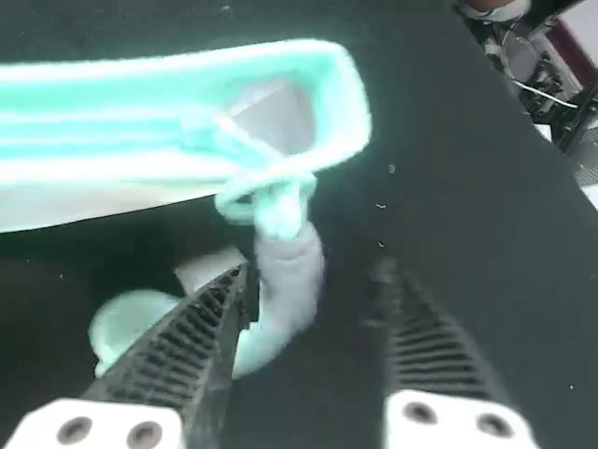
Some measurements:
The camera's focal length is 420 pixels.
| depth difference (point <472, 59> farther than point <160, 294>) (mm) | 122 |
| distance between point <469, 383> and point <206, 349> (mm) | 56 |
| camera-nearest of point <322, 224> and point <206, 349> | point <206, 349> |
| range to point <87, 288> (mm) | 265 |
